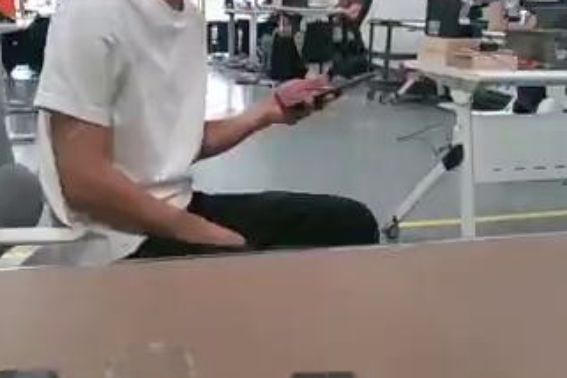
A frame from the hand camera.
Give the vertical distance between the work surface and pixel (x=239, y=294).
Its height is 0.000 metres.
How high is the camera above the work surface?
It's 0.264 metres up.
